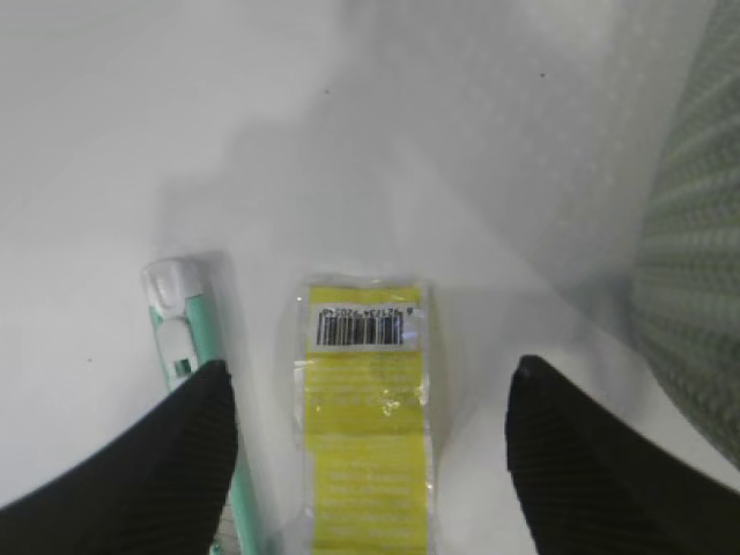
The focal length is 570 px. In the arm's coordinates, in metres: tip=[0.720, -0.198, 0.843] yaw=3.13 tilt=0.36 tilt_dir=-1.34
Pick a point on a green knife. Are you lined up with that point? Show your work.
Green knife: at (186, 335)
Spot straight below the gripper: (376, 334)
Gap right in the image: about -0.054 m
Gap up in the image: about -0.001 m
Image right, in the arm's axes = (cos(yaw), sin(yaw)) = (cos(3.13), sin(3.13)) = (-1.000, 0.012)
Image up, in the arm's axes = (-sin(yaw), cos(yaw)) = (-0.012, -1.000)
Move = gap right * image right + gap up * image up = -0.054 * (-1.000, 0.012) + (-0.001) * (-0.012, -1.000) = (0.054, 0.000) m
Goal = tip + move = (0.720, -0.198) + (0.054, 0.000) = (0.774, -0.198) m
Distance to move = sqrt(0.054^2 + 0.000^2) = 0.054 m
Lined up (within 0.02 m)? 0.054 >= 0.02, so no
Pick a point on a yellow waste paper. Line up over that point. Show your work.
Yellow waste paper: at (364, 429)
Spot straight below the gripper: (376, 334)
Gap right in the image: about -0.004 m
Gap up in the image: about -0.025 m
Image right, in the arm's axes = (cos(yaw), sin(yaw)) = (cos(3.13), sin(3.13)) = (-1.000, 0.012)
Image up, in the arm's axes = (-sin(yaw), cos(yaw)) = (-0.012, -1.000)
Move = gap right * image right + gap up * image up = -0.004 * (-1.000, 0.012) + (-0.025) * (-0.012, -1.000) = (0.004, 0.025) m
Goal = tip + move = (0.720, -0.198) + (0.004, 0.025) = (0.724, -0.173) m
Distance to move = sqrt(0.004^2 + 0.025^2) = 0.025 m
Lined up already (within 0.02 m)? 0.025 >= 0.02, so no
